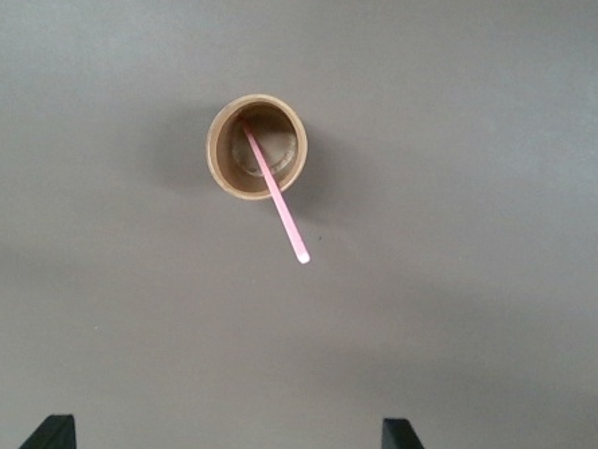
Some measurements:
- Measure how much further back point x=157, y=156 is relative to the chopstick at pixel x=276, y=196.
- 12.8 centimeters
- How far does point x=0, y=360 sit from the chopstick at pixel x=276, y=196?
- 40.5 centimeters
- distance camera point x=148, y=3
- 50.9 centimeters
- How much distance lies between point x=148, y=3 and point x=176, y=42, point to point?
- 4.6 centimeters
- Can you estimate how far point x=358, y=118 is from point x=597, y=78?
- 23.6 centimeters
